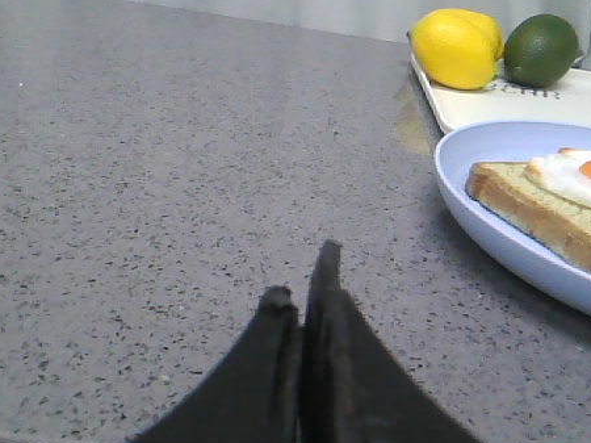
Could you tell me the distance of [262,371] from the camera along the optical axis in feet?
0.27

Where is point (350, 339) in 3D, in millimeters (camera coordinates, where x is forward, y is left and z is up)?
(92, -8, -17)

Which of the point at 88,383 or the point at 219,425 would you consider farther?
the point at 88,383

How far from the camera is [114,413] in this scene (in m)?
0.20

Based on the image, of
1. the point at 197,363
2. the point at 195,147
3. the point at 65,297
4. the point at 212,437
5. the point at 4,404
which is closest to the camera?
the point at 212,437

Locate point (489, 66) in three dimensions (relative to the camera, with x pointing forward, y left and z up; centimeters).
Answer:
(56.4, -17.3, 13.8)

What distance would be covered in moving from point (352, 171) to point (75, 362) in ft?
0.71

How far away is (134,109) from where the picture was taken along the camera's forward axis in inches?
17.31

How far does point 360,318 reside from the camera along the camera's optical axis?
0.334 feet

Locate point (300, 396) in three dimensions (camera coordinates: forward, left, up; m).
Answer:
(0.098, -0.001, -0.026)

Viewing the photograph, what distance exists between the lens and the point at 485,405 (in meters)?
0.22

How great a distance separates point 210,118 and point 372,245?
7.10 inches

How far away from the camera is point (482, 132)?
1.321ft

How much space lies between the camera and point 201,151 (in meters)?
0.39

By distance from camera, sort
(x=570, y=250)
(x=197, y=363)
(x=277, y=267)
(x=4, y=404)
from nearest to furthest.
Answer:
1. (x=4, y=404)
2. (x=197, y=363)
3. (x=277, y=267)
4. (x=570, y=250)

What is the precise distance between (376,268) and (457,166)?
0.367 ft

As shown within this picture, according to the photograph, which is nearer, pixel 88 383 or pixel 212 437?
pixel 212 437

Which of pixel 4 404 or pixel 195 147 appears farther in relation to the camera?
pixel 195 147

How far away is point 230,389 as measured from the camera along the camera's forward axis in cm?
7.8

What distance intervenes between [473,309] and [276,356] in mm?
205

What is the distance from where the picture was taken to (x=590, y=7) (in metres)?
0.71

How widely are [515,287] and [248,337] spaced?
229 millimetres

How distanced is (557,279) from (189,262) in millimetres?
153
